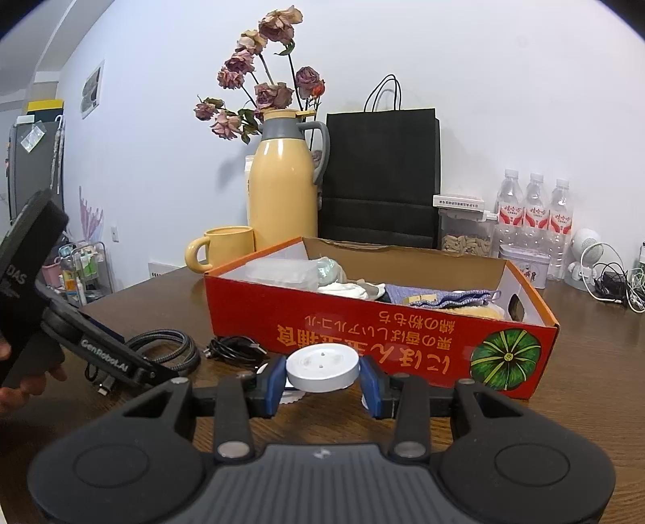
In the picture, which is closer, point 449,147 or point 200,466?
point 200,466

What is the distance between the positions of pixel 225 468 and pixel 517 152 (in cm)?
73.2

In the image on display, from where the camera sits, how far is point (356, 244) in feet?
1.479

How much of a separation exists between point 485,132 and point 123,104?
62.72 inches

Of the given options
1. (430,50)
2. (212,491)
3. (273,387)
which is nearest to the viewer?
(212,491)

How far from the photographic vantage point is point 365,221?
2.030ft

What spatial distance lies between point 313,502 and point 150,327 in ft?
1.180

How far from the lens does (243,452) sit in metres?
0.055

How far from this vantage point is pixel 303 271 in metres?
0.264

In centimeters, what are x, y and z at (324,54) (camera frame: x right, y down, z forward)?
(0.4, -63.7, 62.4)

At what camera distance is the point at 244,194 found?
2.899ft

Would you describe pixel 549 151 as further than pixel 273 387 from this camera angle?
Yes

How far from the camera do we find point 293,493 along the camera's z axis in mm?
44

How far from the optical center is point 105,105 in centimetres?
113.5

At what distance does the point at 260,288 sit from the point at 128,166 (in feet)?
4.540

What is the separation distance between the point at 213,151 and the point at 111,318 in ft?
2.451

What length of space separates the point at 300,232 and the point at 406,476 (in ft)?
1.770

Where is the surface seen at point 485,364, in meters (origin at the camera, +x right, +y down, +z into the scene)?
(0.125, 0.057, 0.203)

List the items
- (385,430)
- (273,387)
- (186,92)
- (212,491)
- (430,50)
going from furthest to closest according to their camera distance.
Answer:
(186,92)
(430,50)
(385,430)
(273,387)
(212,491)

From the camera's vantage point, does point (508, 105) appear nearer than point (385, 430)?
No

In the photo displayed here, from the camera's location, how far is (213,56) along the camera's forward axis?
76.6 centimetres

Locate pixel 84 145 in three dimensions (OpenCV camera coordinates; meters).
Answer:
(-1.608, -0.977, 1.357)

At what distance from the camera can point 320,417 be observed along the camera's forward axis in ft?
0.662
